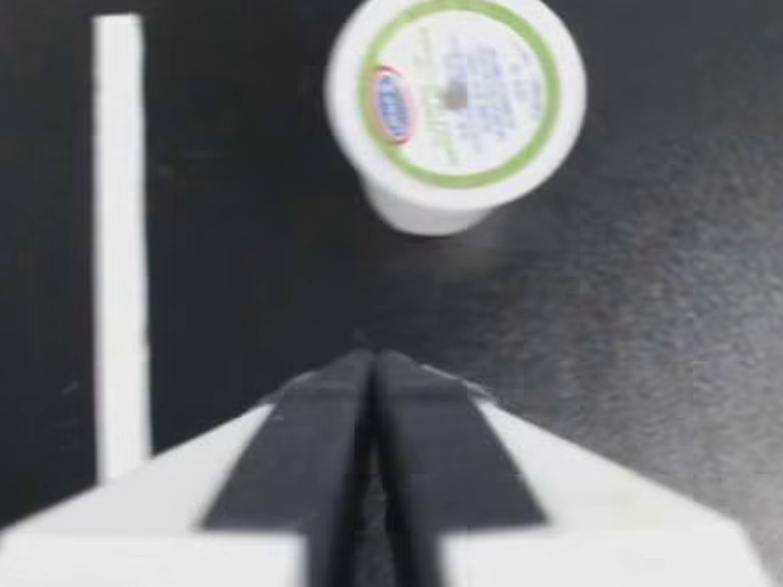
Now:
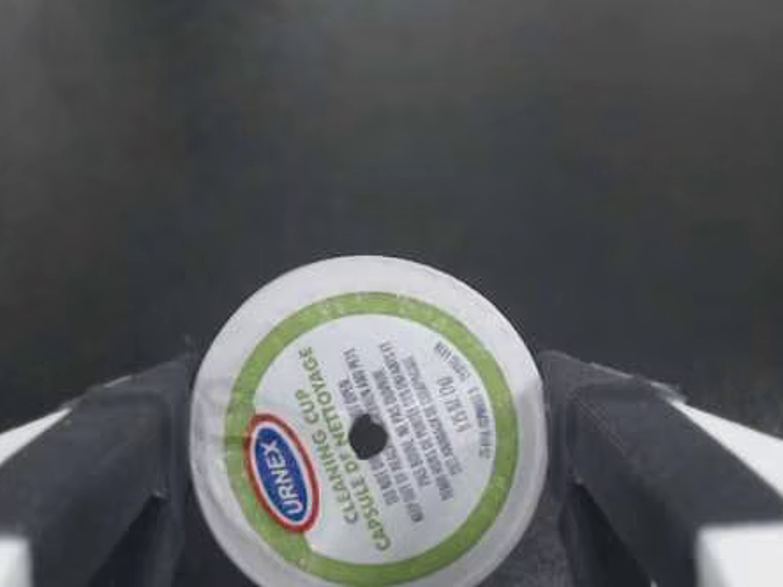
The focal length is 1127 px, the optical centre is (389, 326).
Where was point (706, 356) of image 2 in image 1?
out of view
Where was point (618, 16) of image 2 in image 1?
out of view
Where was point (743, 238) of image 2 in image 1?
out of view
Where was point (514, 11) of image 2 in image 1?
out of view
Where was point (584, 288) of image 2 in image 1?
out of view
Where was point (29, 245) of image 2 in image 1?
out of view
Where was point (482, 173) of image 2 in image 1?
out of view
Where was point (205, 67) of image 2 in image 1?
out of view
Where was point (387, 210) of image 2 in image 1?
out of view
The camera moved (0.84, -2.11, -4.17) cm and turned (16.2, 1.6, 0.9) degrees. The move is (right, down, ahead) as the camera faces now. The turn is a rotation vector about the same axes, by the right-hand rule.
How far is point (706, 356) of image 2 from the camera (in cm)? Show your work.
Match in image 1: out of view, so can't triangulate
Depth ≈ 32.0 cm
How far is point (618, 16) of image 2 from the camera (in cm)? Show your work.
Match in image 1: out of view, so can't triangulate
Depth ≈ 37.8 cm
